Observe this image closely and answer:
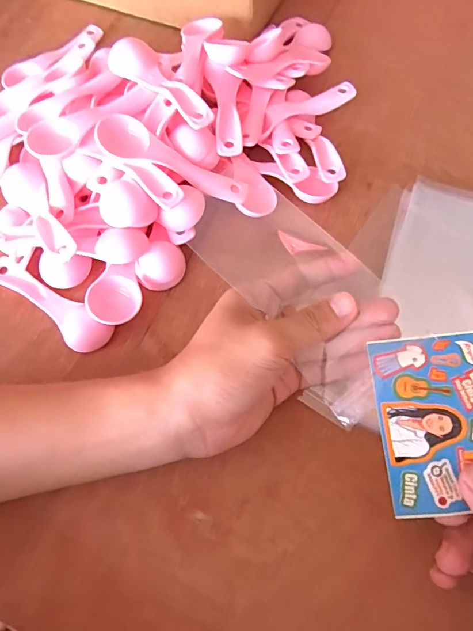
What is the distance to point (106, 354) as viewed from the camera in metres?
0.298

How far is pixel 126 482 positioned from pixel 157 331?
10.0 cm

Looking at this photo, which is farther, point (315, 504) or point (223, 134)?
point (223, 134)

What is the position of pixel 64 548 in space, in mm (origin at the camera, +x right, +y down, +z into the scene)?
(-101, 136, 250)

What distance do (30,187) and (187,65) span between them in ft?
0.514

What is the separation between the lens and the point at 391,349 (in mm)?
235

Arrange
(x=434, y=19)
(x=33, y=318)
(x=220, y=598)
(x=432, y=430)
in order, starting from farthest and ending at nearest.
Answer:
(x=434, y=19) → (x=33, y=318) → (x=220, y=598) → (x=432, y=430)

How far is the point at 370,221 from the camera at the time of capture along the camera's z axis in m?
0.329

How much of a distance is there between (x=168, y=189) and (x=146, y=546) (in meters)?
0.227

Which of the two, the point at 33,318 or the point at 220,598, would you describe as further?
the point at 33,318

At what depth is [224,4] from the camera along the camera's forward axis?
390mm

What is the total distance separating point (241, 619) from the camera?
0.771 ft

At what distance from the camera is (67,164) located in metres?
0.314

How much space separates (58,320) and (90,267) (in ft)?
0.144

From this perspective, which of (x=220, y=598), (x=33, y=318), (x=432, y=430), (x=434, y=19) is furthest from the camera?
(x=434, y=19)

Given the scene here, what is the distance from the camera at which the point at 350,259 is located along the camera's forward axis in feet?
0.847

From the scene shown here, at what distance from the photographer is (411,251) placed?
316mm

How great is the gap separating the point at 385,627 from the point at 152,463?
0.154 m

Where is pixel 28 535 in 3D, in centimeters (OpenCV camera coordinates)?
(-12.4, 13.1, 25.5)

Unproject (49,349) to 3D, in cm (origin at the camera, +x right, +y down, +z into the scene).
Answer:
(-13.1, 2.4, 30.0)

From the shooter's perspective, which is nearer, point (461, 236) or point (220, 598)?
point (220, 598)

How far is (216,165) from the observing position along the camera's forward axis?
329 millimetres

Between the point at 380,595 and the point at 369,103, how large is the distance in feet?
1.255
